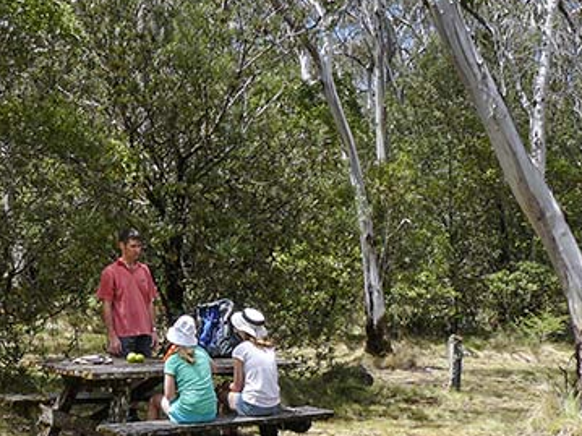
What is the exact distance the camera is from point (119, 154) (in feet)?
37.0

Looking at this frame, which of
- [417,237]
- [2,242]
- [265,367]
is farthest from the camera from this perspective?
[417,237]

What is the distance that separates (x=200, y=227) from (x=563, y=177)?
15371 mm

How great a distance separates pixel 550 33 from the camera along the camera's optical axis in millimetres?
17573

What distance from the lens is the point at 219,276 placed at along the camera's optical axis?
12804 millimetres

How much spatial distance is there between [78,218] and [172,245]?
1855 millimetres

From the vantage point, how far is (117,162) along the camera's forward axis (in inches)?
446

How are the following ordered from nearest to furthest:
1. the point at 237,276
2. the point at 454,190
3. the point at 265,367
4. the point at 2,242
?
the point at 265,367 < the point at 2,242 < the point at 237,276 < the point at 454,190

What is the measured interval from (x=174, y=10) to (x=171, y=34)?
0.33 metres

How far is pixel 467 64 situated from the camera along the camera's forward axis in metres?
11.9

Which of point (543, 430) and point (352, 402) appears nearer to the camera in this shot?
point (543, 430)

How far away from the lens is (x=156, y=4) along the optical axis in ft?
42.6

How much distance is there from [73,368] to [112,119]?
196 inches

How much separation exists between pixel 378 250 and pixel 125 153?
8.92 m

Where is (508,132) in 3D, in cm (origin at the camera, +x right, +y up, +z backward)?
(242, 96, -1190)

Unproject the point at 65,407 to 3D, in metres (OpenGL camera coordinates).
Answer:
(-2.06, -1.74, -9.18)

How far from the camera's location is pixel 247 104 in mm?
13159

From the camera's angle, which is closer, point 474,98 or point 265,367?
point 265,367

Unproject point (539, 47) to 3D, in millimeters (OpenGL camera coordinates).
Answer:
(6225, 4291, -27028)

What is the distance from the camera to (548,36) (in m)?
17.4

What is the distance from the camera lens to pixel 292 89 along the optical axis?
13872 millimetres

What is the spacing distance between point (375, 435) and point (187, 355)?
11.2ft

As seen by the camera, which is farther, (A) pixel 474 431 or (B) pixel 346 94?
(B) pixel 346 94
